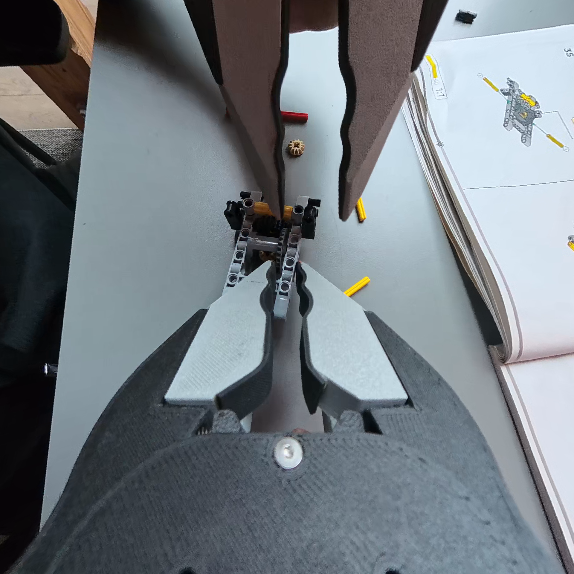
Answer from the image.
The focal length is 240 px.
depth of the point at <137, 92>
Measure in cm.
Looks like 19.0 cm.

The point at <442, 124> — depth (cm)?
Roughly 18.6 cm.

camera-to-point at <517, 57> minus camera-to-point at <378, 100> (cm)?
11.4 cm farther.

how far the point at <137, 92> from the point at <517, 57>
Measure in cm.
Around 32.2 cm, point to point.

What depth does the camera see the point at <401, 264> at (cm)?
The depth is 17.0 cm.

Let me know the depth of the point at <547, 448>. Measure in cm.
Maybe 14.5 cm.

